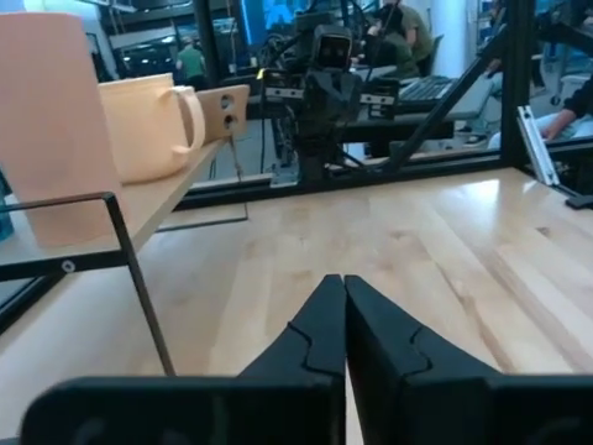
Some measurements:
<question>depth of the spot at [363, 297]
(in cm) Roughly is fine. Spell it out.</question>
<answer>nine centimetres</answer>
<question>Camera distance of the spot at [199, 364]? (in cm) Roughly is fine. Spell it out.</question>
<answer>thirty-five centimetres</answer>
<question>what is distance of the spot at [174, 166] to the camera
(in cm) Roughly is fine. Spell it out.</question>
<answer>thirty-nine centimetres</answer>
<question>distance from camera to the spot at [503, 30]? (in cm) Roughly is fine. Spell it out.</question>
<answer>sixty-three centimetres</answer>
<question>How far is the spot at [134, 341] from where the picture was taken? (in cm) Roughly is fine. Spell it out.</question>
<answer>forty centimetres</answer>
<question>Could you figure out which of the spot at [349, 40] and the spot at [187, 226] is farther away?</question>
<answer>the spot at [187, 226]</answer>
